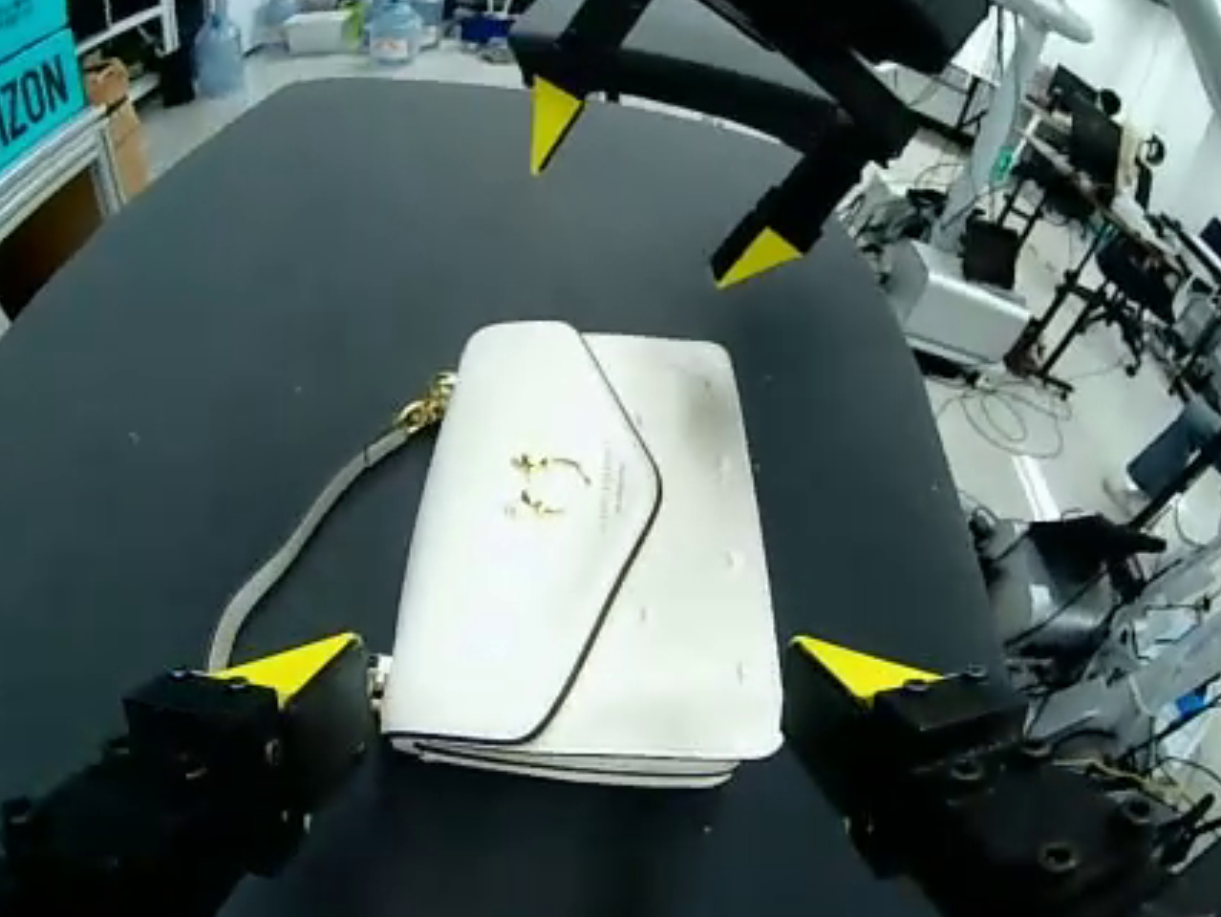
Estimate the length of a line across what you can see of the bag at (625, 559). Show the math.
Physical span: about 13.3 cm
Edges: (413, 531), (768, 578)
Span in the image = sqrt((768 - 413)^2 + (578 - 531)^2) = 358 px
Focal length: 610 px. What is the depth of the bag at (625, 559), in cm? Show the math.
Distance from the camera = focal length * physical span / span in the image = 610 * 13.3 / 358 = 22.7 cm
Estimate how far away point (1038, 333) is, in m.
1.886
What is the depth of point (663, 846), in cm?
19.6
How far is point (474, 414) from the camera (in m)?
0.252
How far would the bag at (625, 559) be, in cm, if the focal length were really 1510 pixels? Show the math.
Distance from the camera = focal length * physical span / span in the image = 1510 * 13.3 / 358 = 56.1 cm
